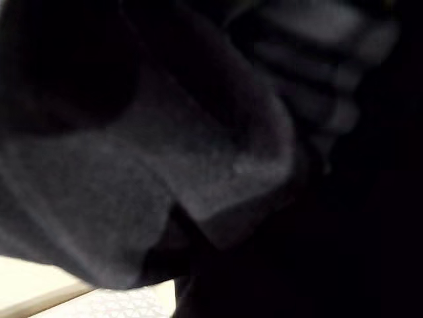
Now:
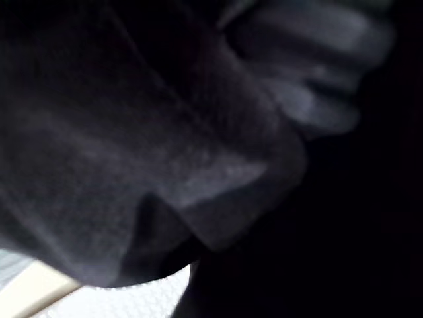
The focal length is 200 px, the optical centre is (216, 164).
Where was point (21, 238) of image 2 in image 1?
on the gripper
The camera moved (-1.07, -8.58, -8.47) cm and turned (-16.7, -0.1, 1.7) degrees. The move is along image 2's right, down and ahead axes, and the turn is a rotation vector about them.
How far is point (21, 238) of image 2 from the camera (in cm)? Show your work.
Match in image 1: it moves with the camera, so can't triangulate
Estimated depth ~ 6.1 cm
